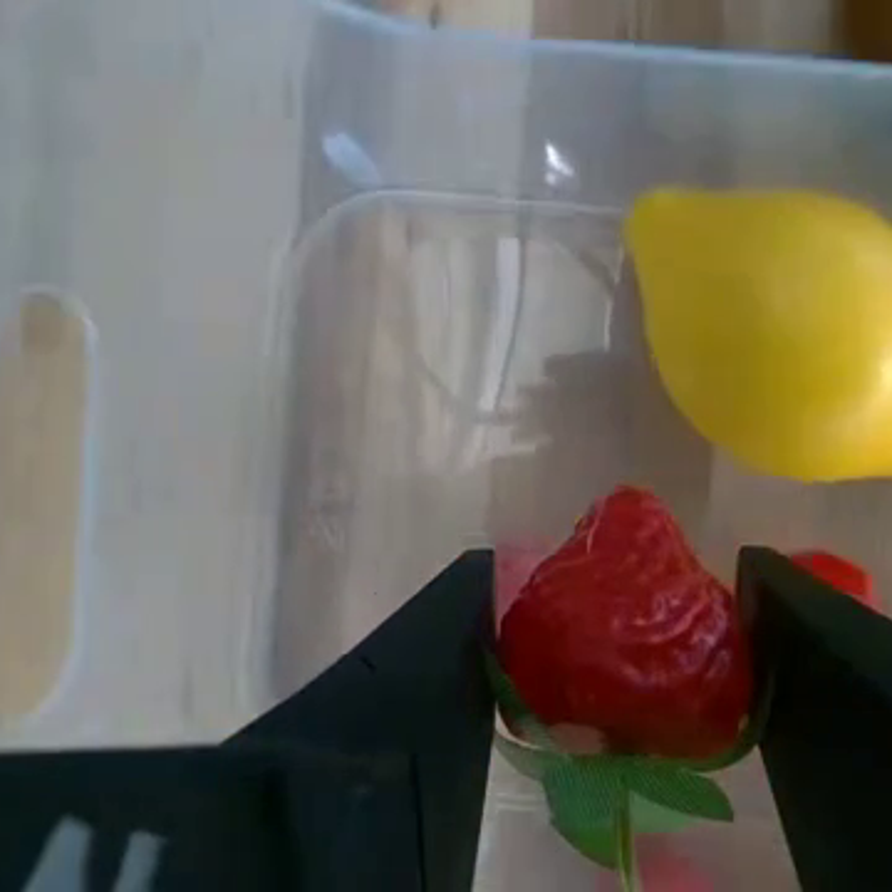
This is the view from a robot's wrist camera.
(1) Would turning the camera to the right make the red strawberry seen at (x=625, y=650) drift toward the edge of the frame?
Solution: No
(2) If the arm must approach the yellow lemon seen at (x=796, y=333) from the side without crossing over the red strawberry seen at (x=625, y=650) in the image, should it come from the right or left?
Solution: Right
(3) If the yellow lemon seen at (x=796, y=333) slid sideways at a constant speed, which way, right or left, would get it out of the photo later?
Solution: Left
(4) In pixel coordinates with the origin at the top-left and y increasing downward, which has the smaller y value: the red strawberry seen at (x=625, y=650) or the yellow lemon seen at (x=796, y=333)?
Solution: The yellow lemon
